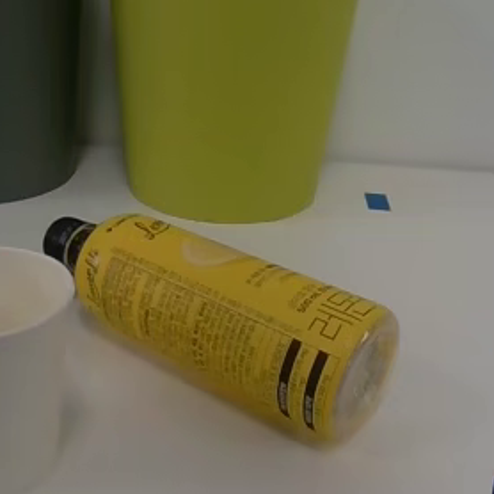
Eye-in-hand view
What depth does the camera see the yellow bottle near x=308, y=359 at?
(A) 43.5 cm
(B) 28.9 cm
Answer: B
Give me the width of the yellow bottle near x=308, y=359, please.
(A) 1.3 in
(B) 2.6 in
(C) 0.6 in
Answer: B
